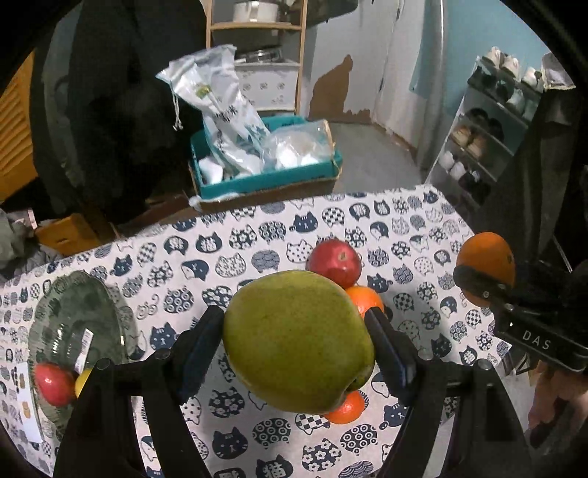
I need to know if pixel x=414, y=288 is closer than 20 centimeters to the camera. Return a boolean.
false
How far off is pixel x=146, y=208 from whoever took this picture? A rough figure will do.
Maybe 69 centimeters.
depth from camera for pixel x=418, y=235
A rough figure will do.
39 centimeters or so.
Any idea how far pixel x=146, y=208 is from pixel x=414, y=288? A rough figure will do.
85 centimeters
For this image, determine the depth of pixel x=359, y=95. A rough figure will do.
Maybe 142 centimeters.
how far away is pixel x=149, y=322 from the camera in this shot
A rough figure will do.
It's roughly 23 centimeters from the lens.
